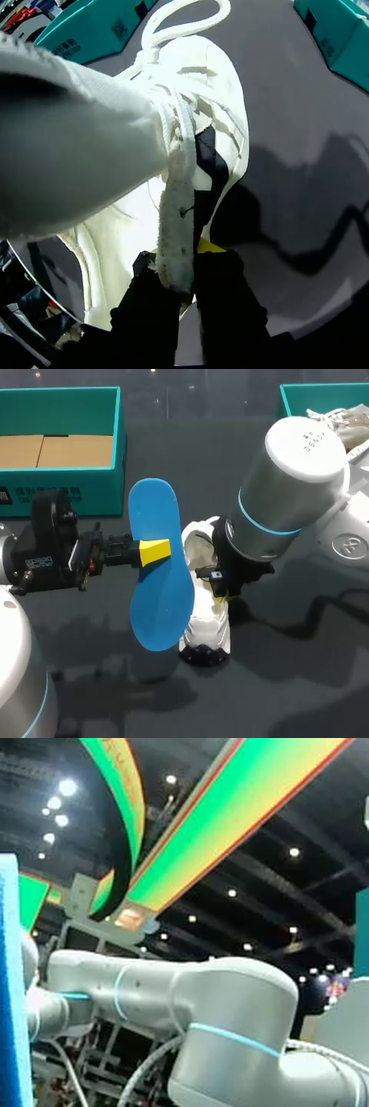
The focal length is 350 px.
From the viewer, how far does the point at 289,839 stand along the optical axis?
5.293 meters

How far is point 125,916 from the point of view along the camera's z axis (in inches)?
273.23

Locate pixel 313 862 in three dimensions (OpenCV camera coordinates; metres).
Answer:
(2.235, -1.042, 5.527)

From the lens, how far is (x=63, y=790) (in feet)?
16.697

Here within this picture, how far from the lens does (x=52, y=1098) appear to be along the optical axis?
1971 millimetres

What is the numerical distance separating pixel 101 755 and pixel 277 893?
3.915 meters

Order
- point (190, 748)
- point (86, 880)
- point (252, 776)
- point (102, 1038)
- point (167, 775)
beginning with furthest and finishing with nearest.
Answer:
point (86, 880) > point (167, 775) > point (190, 748) > point (252, 776) > point (102, 1038)

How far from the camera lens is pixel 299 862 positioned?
5643 millimetres

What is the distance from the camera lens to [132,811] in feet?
16.560

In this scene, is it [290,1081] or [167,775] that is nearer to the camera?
[290,1081]

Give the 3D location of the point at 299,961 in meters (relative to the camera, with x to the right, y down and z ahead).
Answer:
(2.720, 0.739, 7.819)

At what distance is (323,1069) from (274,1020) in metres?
0.125

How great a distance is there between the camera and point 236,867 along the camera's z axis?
6141 mm

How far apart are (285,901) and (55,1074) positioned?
5.610 m

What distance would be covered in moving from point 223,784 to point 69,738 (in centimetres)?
195.5

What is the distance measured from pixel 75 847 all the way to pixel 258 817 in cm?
362.7

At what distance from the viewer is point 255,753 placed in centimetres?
370.1

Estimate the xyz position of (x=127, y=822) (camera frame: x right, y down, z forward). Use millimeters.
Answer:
(-762, -1507, 5125)

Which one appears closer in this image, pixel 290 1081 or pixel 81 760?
pixel 290 1081

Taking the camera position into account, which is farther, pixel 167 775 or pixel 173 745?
pixel 167 775

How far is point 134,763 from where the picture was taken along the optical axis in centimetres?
460.3

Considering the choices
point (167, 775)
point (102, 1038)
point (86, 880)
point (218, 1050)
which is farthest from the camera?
point (86, 880)

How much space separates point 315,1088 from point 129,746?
15.800ft
